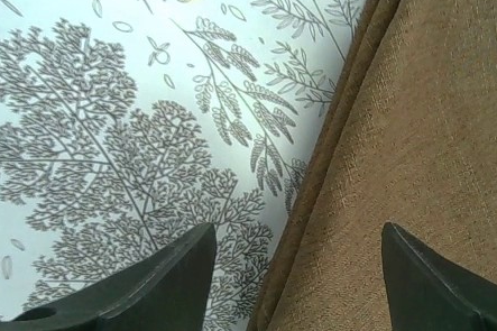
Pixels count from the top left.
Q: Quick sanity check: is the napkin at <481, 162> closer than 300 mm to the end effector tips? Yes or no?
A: yes
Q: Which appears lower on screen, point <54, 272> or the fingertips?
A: point <54, 272>
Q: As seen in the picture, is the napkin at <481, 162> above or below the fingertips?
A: above
